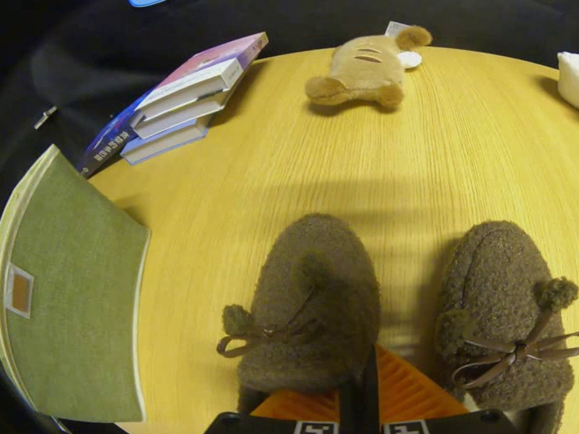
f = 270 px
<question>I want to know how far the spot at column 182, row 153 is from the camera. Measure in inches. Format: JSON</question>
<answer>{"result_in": 15.2}</answer>
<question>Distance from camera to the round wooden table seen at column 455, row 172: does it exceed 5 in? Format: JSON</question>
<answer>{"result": true}</answer>
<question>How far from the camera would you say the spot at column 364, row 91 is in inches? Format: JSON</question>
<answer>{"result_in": 11.2}</answer>
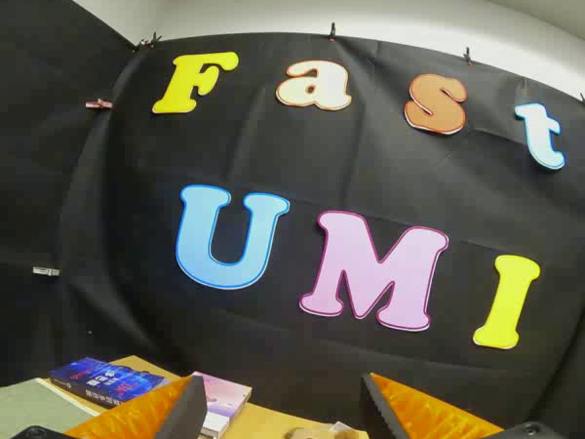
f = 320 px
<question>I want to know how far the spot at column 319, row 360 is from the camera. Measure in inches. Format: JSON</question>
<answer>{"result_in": 31.3}</answer>
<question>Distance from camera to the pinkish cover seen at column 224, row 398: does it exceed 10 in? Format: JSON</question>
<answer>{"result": true}</answer>
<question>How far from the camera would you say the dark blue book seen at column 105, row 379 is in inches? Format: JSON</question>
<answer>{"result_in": 22.5}</answer>
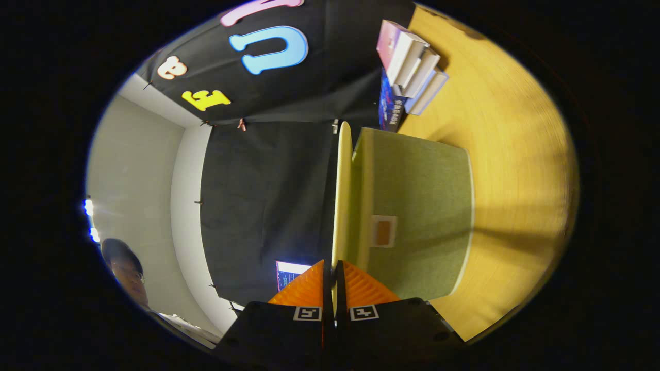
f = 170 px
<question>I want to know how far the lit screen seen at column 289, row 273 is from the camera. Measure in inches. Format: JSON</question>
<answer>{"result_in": 36.4}</answer>
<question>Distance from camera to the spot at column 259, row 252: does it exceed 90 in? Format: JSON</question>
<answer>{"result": false}</answer>
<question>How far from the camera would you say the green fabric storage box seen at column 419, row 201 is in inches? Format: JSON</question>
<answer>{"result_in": 6.9}</answer>
